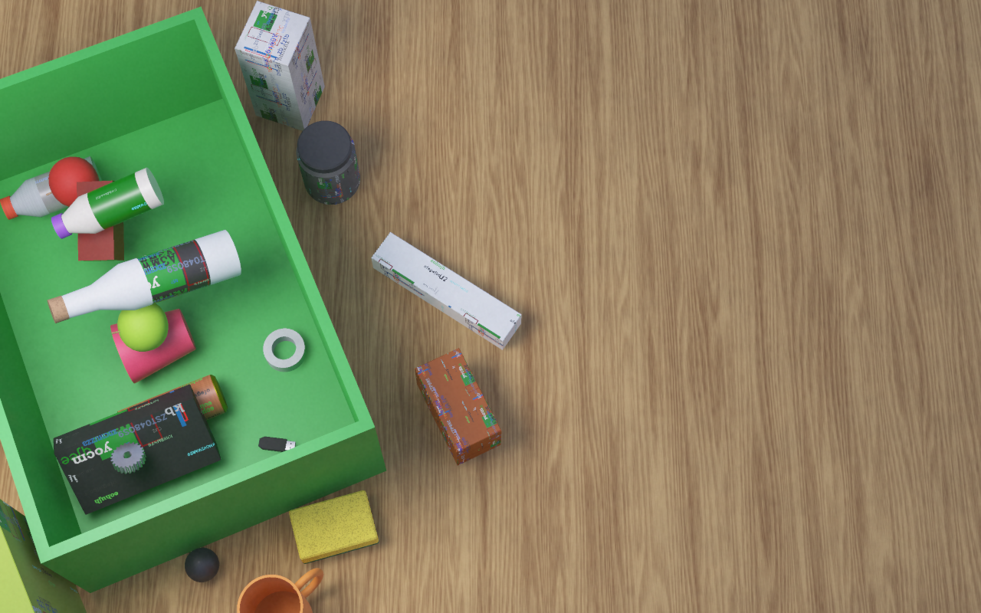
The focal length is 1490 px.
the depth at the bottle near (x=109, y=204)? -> 6.1 ft
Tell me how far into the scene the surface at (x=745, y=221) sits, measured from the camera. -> 6.7 ft
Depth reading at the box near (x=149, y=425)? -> 6.0 ft
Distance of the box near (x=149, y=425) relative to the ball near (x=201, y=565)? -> 0.6 ft
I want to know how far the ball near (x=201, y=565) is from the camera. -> 6.0 ft
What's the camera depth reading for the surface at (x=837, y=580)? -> 6.1 ft
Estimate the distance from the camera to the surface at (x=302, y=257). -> 5.8 ft
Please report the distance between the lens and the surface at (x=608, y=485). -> 6.3 ft
